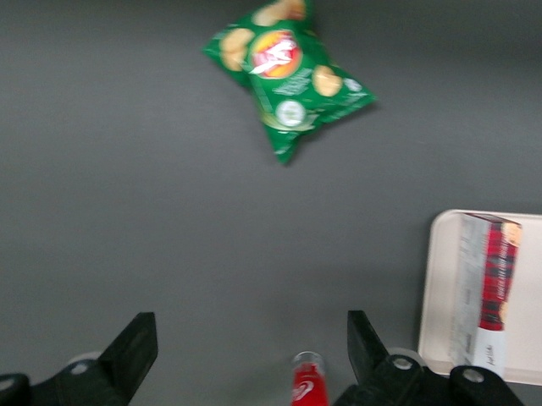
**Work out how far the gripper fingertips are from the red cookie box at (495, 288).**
40.0 cm.

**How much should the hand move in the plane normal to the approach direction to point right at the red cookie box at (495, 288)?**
Right 30.1 cm, then down 9.4 cm.

